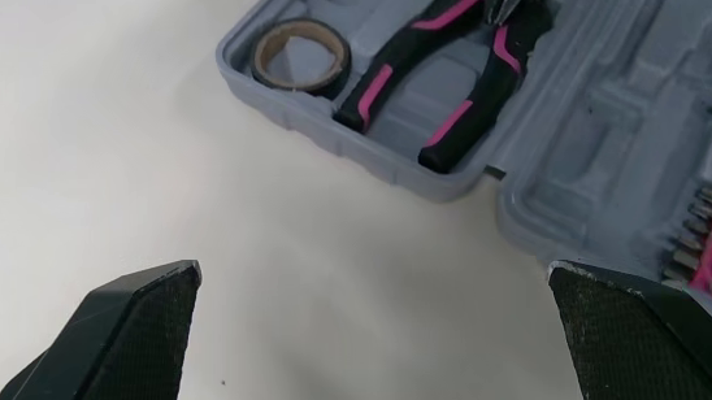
Query: Tell me how far into the scene the tape roll at x=326, y=86 sits, measured from the camera. Use centimetres. No need to be exact.
Result: Approximately 21cm.
Query: How wide is the tape roll at x=326, y=86 from the gripper's point of view in centimetres? No need to be exact.
Result: Roughly 4cm.
